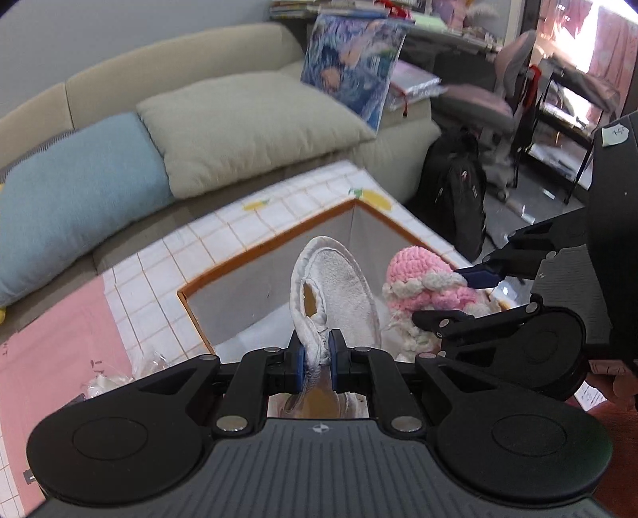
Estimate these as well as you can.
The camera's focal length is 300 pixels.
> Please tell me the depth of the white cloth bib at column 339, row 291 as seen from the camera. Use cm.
~20.9cm
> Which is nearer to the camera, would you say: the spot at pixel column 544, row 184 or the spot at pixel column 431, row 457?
the spot at pixel column 431, row 457
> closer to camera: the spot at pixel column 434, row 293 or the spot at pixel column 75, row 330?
the spot at pixel column 434, row 293
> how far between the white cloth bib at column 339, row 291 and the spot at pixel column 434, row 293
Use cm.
~6.7cm
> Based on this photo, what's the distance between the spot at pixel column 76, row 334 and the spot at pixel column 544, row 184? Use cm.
~219.8cm
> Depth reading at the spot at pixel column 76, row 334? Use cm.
~30.5cm
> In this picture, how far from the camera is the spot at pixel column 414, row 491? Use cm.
~3.9cm
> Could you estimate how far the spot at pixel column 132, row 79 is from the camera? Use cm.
~73.9cm
